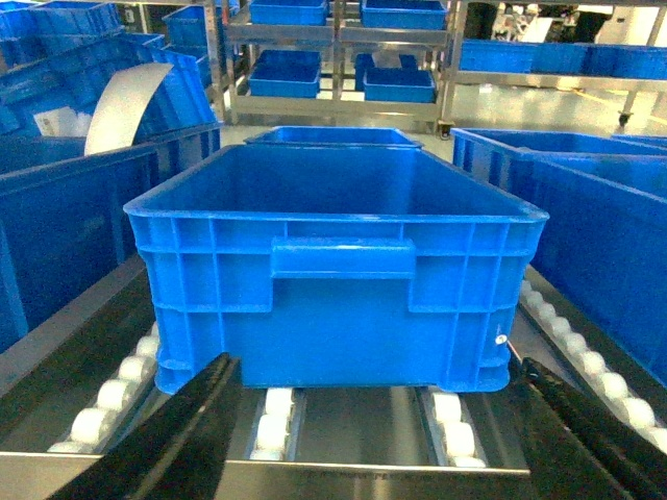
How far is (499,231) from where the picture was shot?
311 mm

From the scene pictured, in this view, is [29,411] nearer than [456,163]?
Yes

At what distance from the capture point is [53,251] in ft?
1.471

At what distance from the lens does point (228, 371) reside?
9.9 cm

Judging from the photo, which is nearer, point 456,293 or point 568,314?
point 456,293

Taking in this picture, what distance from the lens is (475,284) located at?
1.079 feet

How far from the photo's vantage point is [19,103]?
0.706 metres

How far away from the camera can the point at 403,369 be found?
0.363 meters

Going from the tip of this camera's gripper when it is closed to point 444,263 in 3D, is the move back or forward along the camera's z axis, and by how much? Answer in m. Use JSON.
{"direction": "forward", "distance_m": 0.219}

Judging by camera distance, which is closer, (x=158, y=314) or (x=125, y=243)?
(x=158, y=314)

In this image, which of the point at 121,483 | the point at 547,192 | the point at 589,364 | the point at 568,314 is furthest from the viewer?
the point at 547,192

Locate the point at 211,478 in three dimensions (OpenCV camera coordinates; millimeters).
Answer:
(-29, 49, 94)

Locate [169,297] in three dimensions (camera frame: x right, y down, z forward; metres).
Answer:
(-0.133, 0.028, 0.323)

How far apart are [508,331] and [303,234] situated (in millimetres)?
195

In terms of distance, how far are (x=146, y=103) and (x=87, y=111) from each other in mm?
174

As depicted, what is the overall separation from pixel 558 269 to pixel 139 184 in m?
0.624

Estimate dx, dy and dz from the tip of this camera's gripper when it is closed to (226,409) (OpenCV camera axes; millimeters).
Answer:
(-38, 16, 8)

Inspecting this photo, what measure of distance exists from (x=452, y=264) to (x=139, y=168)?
518 millimetres

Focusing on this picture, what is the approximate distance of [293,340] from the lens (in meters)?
0.345

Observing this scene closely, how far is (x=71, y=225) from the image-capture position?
47.5 centimetres

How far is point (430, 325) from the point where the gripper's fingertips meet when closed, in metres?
0.253

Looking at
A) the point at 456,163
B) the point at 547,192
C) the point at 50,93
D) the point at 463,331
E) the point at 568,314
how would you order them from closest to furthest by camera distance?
the point at 463,331
the point at 568,314
the point at 547,192
the point at 50,93
the point at 456,163

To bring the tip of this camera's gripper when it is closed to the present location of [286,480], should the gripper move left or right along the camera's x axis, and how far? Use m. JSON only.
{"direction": "left", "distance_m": 0.045}

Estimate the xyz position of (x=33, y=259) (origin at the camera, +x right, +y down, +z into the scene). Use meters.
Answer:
(-0.309, -0.001, 0.420)

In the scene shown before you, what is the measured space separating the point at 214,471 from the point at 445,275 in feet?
0.835

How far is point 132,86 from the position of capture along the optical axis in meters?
0.637

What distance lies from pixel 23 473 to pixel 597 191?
0.593m
